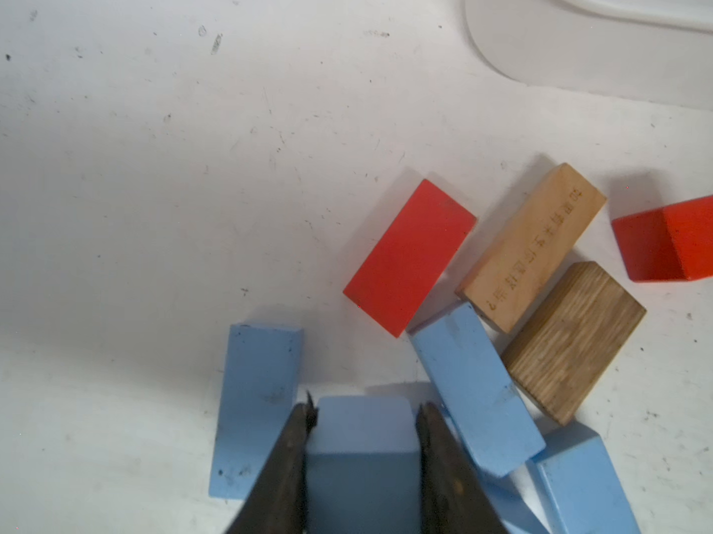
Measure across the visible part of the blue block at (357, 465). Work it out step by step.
Actual size ≈ 2.6 cm
Edge pixels: (305, 465), (420, 465)
Size in pixels = 420 - 305 = 115 px
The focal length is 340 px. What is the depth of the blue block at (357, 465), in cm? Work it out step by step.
Distance from the camera = focal length · actual size / size in pixels = 340 · 2.6 / 115 = 7.7 cm
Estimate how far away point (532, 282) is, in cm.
14.4
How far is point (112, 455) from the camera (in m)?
0.143
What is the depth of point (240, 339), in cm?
13.8
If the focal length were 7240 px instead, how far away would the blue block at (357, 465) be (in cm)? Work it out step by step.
Distance from the camera = focal length · actual size / size in pixels = 7240 · 2.6 / 115 = 163.7 cm
